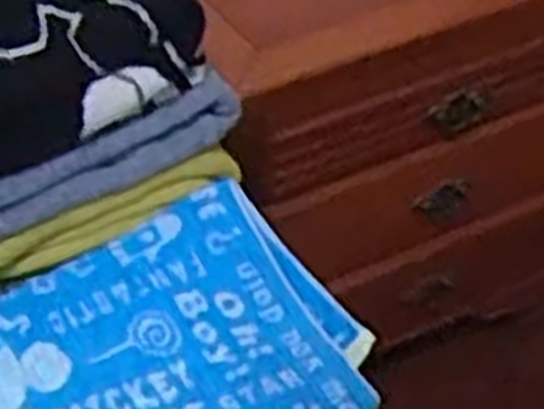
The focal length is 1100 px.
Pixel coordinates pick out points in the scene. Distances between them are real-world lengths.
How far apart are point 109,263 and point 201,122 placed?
0.395ft

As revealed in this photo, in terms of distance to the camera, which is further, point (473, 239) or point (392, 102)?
point (473, 239)

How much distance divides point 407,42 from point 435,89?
84 mm

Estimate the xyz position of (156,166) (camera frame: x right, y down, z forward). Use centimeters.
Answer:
(-8.3, -2.7, 79.4)

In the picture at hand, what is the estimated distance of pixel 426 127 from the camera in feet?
3.907

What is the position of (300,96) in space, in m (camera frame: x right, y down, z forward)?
(0.027, -0.103, 1.054)

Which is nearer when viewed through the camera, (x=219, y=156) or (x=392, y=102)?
(x=219, y=156)

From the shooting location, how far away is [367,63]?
1.081 metres

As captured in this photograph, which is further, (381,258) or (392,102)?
(381,258)

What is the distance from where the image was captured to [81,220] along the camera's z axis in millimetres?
783

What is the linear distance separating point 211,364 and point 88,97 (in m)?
0.195

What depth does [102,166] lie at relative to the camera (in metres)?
0.764

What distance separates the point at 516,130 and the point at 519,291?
0.275m

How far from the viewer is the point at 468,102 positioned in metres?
1.199

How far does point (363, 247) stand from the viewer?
1.270 m

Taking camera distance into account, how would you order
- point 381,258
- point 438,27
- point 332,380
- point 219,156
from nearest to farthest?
point 332,380
point 219,156
point 438,27
point 381,258

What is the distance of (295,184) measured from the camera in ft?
3.726

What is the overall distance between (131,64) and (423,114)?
19.97 inches

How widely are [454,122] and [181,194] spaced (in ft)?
1.585

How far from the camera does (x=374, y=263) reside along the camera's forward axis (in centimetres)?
129.9

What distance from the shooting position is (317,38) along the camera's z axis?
1.064 metres

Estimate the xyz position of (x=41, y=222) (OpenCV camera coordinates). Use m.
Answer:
(-0.161, 0.013, 0.763)

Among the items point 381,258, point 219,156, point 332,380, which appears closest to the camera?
point 332,380
